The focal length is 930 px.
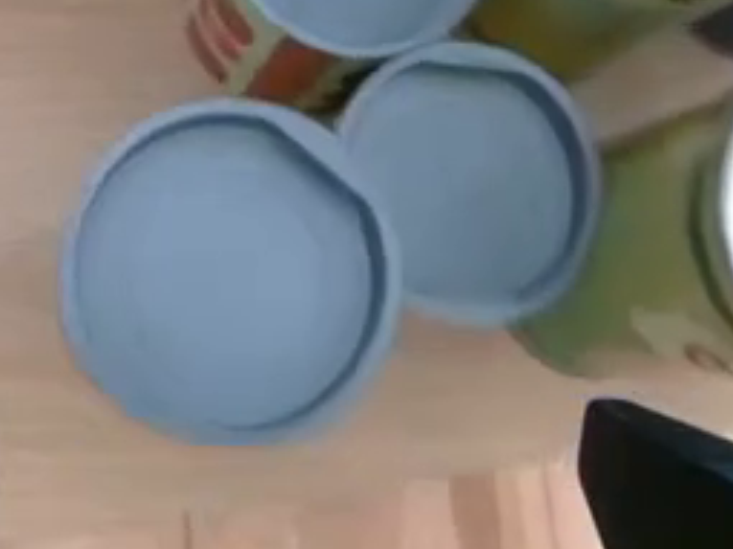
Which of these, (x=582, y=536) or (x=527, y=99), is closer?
(x=527, y=99)

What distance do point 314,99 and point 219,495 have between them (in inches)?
4.25

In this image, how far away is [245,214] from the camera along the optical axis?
177mm

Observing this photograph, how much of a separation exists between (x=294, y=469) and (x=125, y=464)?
0.152 feet

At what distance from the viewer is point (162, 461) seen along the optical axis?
24.4cm

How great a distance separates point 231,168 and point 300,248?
2.0 cm

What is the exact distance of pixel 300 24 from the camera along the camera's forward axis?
0.208m

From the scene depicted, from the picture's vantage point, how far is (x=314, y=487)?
0.257 meters

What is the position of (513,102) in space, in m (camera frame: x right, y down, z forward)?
(0.033, -0.040, 0.224)

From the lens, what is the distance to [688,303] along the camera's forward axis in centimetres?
20.1

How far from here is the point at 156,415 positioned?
16.5cm

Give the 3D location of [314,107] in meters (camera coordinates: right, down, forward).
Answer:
(-0.014, -0.044, 0.248)

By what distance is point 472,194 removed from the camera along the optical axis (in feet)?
0.723

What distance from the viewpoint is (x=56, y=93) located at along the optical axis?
24.3 centimetres

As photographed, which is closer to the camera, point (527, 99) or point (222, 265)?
point (222, 265)

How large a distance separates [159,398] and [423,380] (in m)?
0.115

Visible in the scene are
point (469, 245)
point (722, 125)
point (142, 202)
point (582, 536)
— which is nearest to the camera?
point (142, 202)

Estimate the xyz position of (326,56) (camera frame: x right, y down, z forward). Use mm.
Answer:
(-10, -49, 211)

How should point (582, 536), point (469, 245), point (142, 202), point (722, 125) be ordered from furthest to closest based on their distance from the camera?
1. point (582, 536)
2. point (469, 245)
3. point (722, 125)
4. point (142, 202)

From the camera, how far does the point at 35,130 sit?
0.789 ft

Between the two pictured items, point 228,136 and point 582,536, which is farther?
point 582,536

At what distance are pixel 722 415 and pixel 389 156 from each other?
0.153 metres

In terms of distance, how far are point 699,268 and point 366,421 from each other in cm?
10.3
